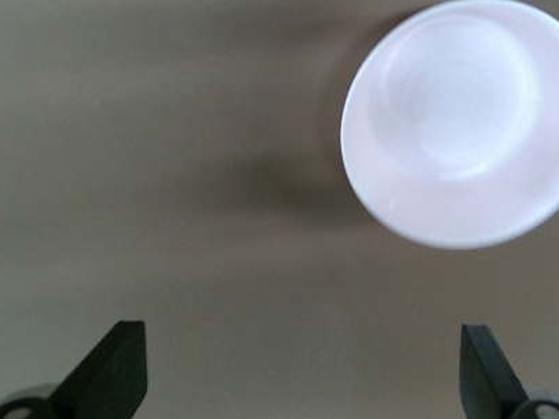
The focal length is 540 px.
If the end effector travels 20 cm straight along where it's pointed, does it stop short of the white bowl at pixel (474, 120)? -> nope
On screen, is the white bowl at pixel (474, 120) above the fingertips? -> Yep.
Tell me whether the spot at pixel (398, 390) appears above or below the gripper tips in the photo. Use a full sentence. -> The spot at pixel (398, 390) appears below the gripper tips in the photo.
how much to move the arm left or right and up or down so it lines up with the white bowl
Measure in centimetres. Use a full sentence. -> You point straight at the white bowl after moving 8.5 cm right and 5.7 cm up.
